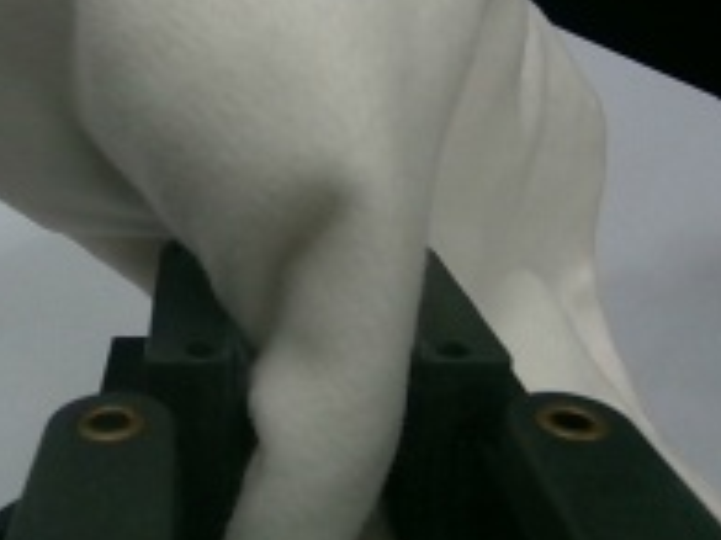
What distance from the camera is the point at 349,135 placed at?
7.3 cm

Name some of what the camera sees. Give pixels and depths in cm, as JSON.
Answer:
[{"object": "cloth", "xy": [256, 168], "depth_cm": 7.3}]

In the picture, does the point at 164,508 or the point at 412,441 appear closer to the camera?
the point at 164,508

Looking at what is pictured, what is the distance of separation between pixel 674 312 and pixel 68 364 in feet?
0.71

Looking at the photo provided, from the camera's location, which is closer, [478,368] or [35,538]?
[35,538]

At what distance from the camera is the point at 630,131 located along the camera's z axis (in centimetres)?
41.8

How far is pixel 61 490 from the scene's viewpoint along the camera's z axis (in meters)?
0.06

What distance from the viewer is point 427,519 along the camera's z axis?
85 millimetres

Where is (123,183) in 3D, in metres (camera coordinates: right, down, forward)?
(-0.026, -0.010, 0.087)

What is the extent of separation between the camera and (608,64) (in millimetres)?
482

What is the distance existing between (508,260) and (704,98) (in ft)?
1.22

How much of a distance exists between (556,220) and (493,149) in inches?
1.35

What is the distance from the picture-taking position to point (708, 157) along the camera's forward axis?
411 mm

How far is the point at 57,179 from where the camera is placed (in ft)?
0.29

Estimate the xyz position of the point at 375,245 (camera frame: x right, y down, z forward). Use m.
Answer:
(0.001, -0.002, 0.075)

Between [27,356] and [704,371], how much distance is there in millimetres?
225

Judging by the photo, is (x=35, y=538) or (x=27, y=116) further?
(x=27, y=116)

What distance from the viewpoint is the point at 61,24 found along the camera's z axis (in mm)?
72
